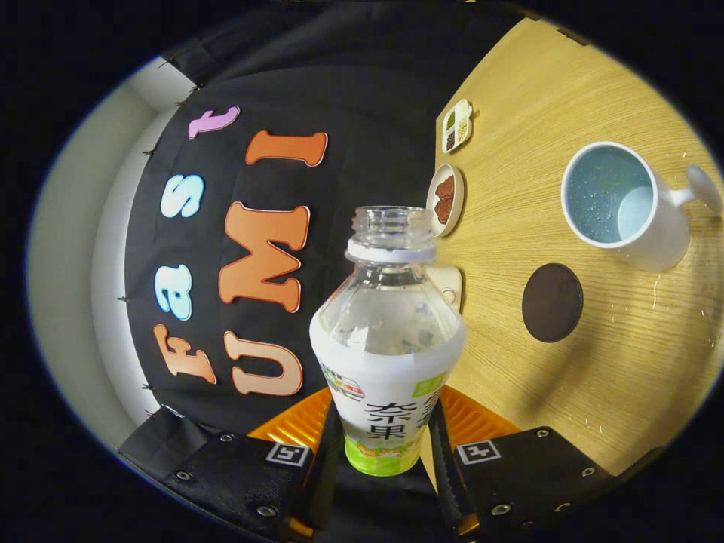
- Need the farther of the little divided dish at (458, 124) and the dark round coaster at (552, 302) from the camera.
- The little divided dish.
- Depth ordering question: point (508, 388) in front of point (325, 353) relative to the camera? (yes/no)
- No.
- Please tell me the depth of point (449, 417) as seen from the camera.
- 3.7 inches.
- How much farther than point (461, 413) is point (399, 182) from the camera?
- 24.0 inches.
- Could you check which is nearer to the camera, point (363, 403) or point (214, 195)?
- Point (363, 403).
- distance the little divided dish at (458, 124) and the dark round coaster at (552, 302)
- 23.5 inches.
